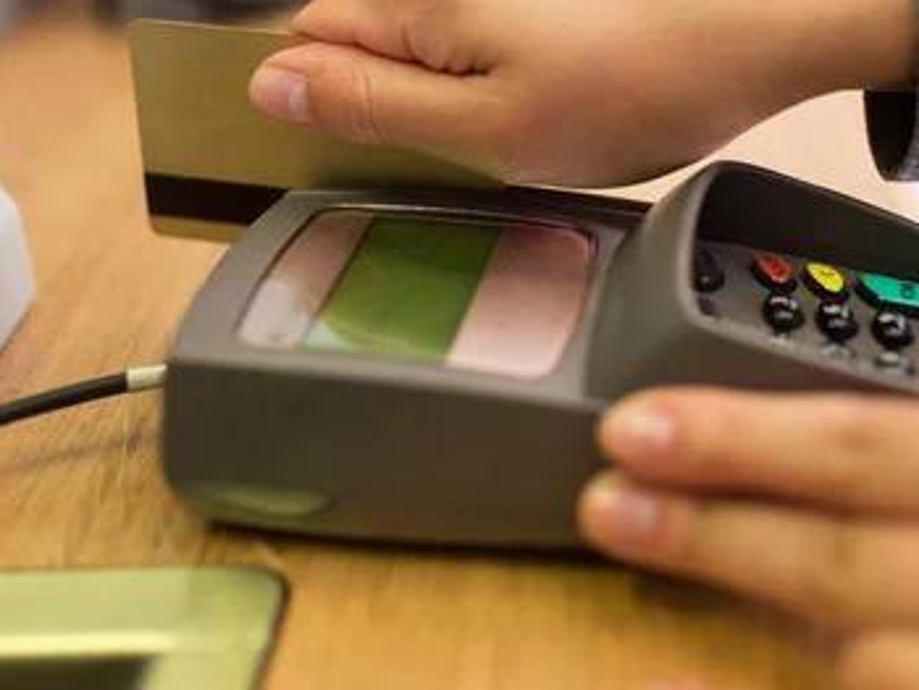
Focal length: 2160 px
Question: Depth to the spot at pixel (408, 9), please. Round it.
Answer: 47 centimeters

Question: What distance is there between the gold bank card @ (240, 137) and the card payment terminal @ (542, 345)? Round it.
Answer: 10 centimeters

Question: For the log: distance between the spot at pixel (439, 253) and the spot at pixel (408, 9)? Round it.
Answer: 5 centimeters

